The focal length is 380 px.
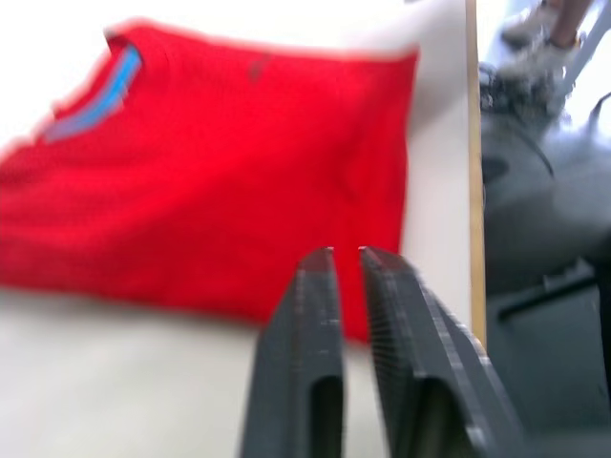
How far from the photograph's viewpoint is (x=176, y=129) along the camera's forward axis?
0.716 feet

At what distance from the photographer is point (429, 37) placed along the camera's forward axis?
296 millimetres

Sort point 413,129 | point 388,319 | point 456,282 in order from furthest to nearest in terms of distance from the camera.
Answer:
point 413,129
point 456,282
point 388,319

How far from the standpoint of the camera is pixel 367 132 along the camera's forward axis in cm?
22.4

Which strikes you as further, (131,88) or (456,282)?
(131,88)

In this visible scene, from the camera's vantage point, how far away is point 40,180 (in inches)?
7.76

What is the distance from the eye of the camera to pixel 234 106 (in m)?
0.23

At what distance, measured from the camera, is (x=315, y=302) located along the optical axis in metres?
0.07

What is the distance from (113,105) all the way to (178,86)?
42 mm

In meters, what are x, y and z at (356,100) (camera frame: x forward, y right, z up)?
(0.239, 0.032, 0.081)

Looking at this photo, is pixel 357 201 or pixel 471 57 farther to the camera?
pixel 471 57

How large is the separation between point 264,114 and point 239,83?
43mm

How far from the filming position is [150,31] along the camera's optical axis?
0.28m

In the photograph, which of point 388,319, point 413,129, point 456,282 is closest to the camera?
point 388,319

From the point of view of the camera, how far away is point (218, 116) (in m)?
0.23

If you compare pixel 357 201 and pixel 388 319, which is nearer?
pixel 388 319

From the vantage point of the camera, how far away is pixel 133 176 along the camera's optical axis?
194mm

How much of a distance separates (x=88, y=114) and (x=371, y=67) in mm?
190

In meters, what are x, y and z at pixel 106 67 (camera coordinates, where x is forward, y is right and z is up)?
(0.272, -0.146, 0.118)

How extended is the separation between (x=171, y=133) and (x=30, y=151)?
0.08 m

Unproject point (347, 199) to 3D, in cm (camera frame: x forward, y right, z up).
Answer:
(18.1, 2.0, 1.4)

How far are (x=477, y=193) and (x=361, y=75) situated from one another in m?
0.12
